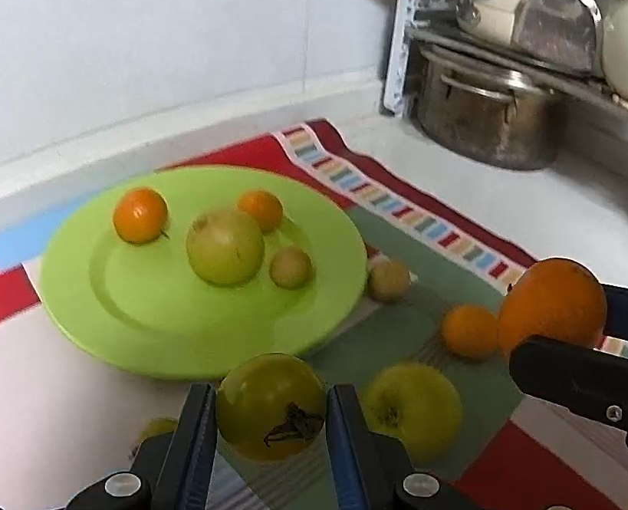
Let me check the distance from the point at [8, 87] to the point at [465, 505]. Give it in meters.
0.366 m
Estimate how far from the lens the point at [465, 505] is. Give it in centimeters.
7.2 cm
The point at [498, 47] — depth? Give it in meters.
0.450 m
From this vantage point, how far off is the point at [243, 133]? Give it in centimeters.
44.9 cm
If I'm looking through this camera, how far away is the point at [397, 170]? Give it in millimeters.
473 mm
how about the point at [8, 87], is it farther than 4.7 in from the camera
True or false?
true
